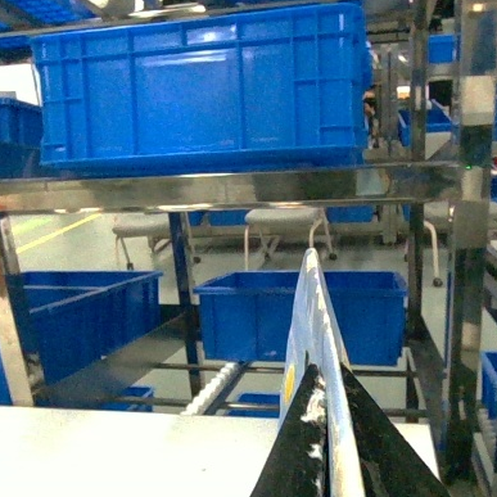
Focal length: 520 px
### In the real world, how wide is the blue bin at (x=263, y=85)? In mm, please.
Something like 176 millimetres.

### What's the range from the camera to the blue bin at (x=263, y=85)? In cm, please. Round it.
Around 60 centimetres.

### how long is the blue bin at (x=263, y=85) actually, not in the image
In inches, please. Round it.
Maybe 16 inches.

